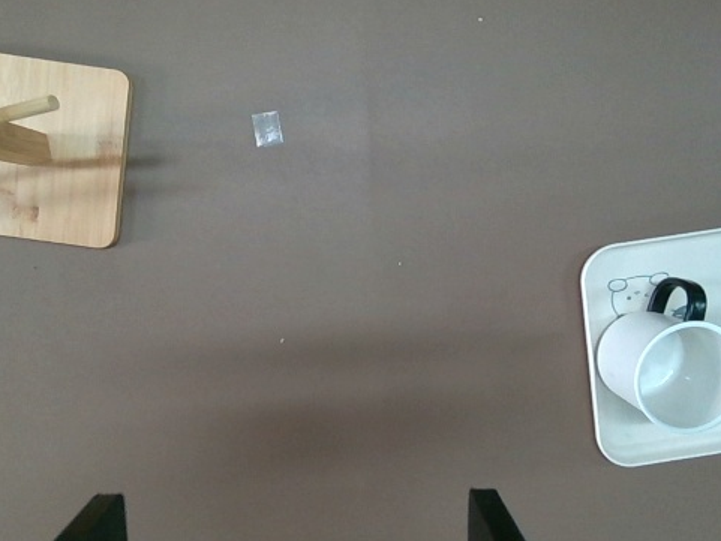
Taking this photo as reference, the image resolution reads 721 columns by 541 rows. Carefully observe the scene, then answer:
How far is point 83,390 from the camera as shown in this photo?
1.760 feet

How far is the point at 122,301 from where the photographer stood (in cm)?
53.2

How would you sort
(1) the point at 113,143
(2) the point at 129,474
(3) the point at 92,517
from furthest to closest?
(2) the point at 129,474 → (1) the point at 113,143 → (3) the point at 92,517

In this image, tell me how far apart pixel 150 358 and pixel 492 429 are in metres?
0.334

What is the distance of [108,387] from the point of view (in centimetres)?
53.8

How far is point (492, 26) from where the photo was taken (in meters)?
0.533

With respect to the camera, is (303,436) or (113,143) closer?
(113,143)

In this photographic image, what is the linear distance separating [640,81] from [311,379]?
412mm

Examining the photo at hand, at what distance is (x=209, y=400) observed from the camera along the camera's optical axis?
545mm

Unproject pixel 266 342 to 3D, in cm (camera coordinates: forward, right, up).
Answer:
(54.3, -8.9, -6.8)

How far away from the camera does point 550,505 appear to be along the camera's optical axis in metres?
0.574

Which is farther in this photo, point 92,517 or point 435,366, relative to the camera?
point 435,366

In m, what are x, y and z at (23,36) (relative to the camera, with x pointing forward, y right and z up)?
(0.508, -0.302, 0.209)

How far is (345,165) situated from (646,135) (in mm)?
281

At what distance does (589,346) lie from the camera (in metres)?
0.562

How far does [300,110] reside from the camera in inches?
20.80

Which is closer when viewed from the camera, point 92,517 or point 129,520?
point 92,517

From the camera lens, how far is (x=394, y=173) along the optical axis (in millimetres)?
538

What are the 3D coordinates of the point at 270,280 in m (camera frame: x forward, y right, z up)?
(0.539, -0.084, -0.010)

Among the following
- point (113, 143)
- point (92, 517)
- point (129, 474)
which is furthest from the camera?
point (129, 474)

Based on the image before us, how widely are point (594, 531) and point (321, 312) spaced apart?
35.1 cm

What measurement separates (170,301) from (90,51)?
0.236m

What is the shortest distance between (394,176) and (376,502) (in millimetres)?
315
